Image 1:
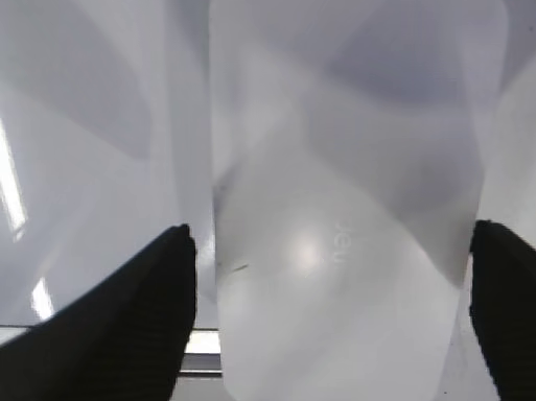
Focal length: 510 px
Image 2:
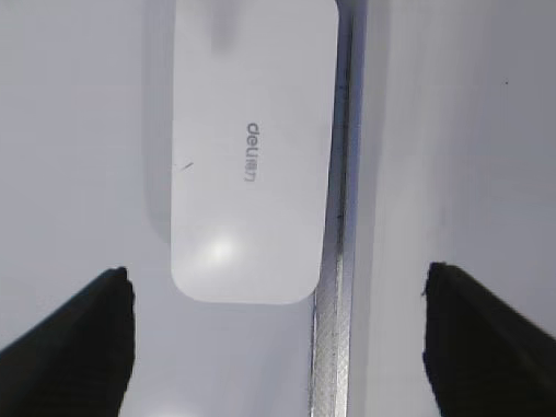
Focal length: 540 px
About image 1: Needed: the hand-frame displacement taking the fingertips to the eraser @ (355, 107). 5mm right, 35mm up and 6mm forward to reach the eraser @ (355, 107).
